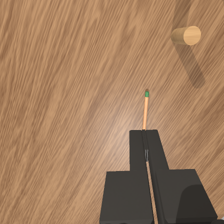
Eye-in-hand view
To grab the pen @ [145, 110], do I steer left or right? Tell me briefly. The pen @ [145, 110] lies to the gripper's right.
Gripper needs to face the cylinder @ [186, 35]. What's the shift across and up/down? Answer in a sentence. Relative to where the gripper currently aims, the cylinder @ [186, 35] lies 7.6 centimetres right and 6.2 centimetres up.
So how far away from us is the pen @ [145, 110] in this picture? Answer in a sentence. The range from the camera to the pen @ [145, 110] is 35.3 centimetres.
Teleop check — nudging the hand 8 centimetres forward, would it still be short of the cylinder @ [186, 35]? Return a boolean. True
